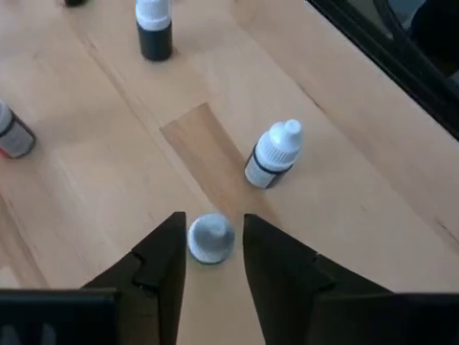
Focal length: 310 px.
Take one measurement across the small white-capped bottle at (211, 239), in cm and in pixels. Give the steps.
Real span ≈ 2.0 cm
Edges: (211, 213), (211, 264)
Apparent span = 264 − 213 = 51 px
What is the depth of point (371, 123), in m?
0.167
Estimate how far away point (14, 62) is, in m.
0.178
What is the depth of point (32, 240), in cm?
14.4
